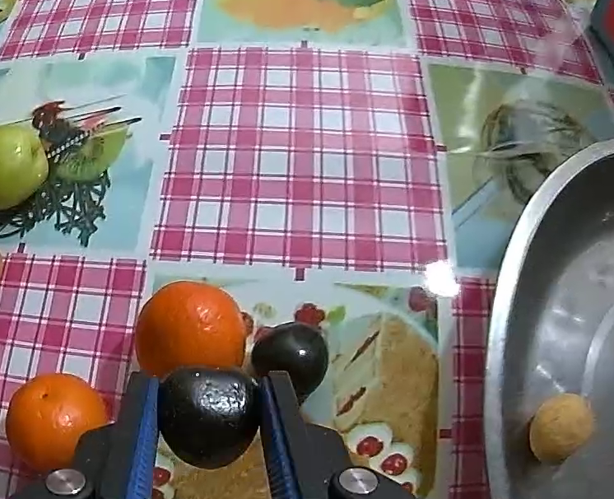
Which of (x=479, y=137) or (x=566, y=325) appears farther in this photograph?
(x=479, y=137)

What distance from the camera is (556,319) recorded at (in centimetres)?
19.3

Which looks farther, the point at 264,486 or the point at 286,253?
the point at 286,253

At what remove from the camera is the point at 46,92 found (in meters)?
0.236

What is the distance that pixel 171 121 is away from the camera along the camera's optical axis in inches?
8.90

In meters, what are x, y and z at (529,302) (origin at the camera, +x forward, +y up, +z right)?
(0.181, -0.020, 0.087)

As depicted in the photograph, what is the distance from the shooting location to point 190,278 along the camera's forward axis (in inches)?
7.65

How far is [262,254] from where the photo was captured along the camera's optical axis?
0.656 ft

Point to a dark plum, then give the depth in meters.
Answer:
(211, 417), 0.107 meters

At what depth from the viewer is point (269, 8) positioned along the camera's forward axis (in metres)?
0.262

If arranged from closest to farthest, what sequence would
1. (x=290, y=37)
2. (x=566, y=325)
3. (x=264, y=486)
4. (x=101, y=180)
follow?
(x=264, y=486), (x=566, y=325), (x=101, y=180), (x=290, y=37)

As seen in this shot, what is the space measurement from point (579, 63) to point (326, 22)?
6.17 inches

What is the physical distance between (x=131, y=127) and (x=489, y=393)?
19.1 cm

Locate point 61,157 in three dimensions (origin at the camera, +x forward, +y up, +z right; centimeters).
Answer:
(21.8, 4.5, -11.6)

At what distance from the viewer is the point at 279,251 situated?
0.658ft

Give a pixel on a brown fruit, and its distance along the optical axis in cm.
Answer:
[562, 426], 15.7 cm

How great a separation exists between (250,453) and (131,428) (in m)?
0.089

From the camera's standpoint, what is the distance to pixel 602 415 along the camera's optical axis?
17.7 centimetres

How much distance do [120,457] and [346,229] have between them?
0.470ft
